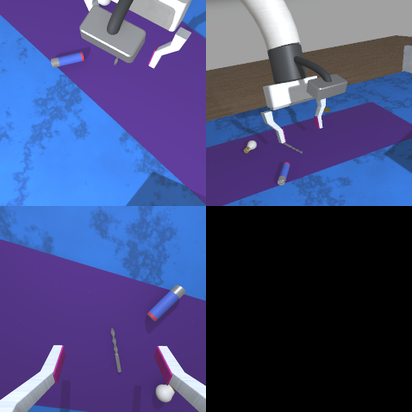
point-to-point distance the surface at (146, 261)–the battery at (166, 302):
55 mm.
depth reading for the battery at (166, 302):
158 mm.
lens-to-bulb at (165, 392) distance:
189 mm.
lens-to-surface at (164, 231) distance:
152 mm.
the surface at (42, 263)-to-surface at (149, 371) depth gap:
54 mm.
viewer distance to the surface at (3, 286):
146 mm.
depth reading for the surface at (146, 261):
158 mm.
